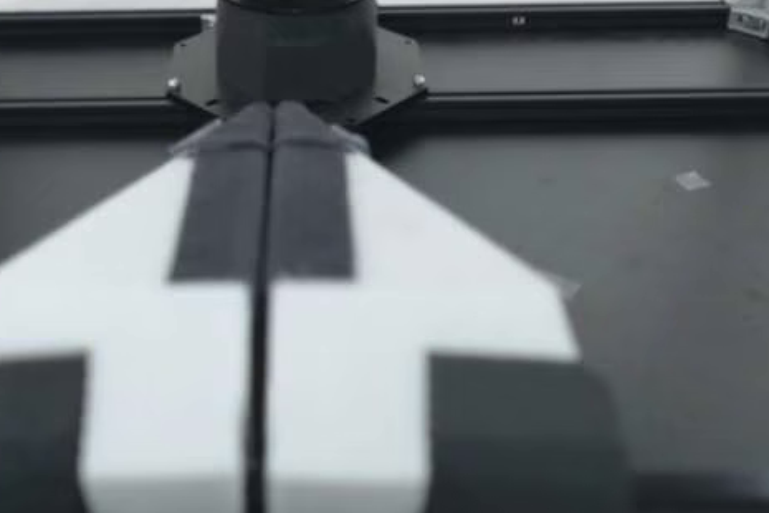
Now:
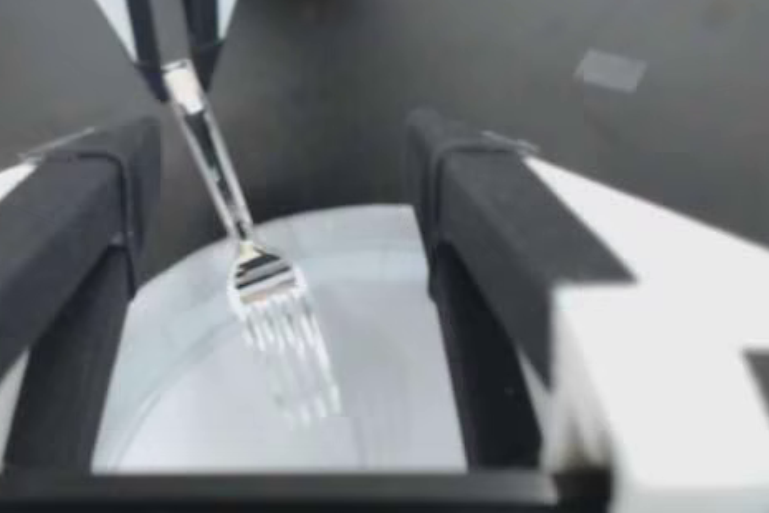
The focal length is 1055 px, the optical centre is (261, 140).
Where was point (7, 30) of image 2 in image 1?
[81, 187]
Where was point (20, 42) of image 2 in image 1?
[91, 197]
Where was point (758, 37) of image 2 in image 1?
[665, 279]
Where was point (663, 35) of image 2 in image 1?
[596, 267]
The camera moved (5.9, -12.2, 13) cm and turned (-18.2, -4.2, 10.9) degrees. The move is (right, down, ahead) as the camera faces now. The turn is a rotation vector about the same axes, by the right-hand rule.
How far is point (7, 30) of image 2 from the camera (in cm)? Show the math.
Match in image 1: (81, 187)
Lens distortion: small
With the camera's turn undone = (81, 187) rotated by (18.2, 4.2, -10.9) degrees = (135, -125)
Disparity in y = -125 - 30 = -155 px
Pixels from centre = -125 - 140 = -265 px
Depth = (focal length * move down - pixels from centre * move ahead) / disparity = (1055 * (-12.2) - (-265) * 13) / (-155) = (-12871 - (-3445)) / (-155) = -9426 / (-155) = 60.8 cm
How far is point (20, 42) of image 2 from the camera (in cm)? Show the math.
Match in image 1: (91, 197)
Lens distortion: small
With the camera's turn undone = (91, 197) rotated by (18.2, 4.2, -10.9) degrees = (148, -117)
Disparity in y = -117 - 42 = -159 px
Pixels from centre = -117 - 140 = -257 px
Depth = (focal length * move down - pixels from centre * move ahead) / disparity = (1055 * (-12.2) - (-257) * 13) / (-159) = (-12871 - (-3341)) / (-159) = -9530 / (-159) = 59.9 cm
